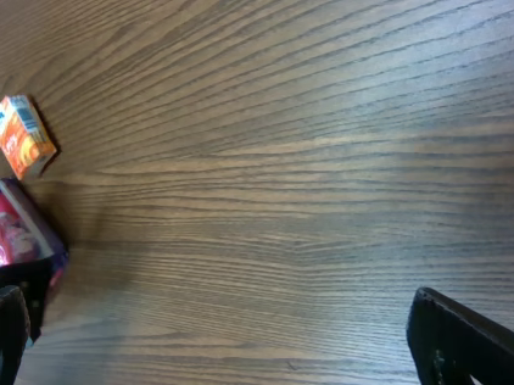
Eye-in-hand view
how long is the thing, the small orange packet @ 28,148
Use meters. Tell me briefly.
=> About 0.083 m.
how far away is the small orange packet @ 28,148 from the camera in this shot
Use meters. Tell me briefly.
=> About 0.394 m.
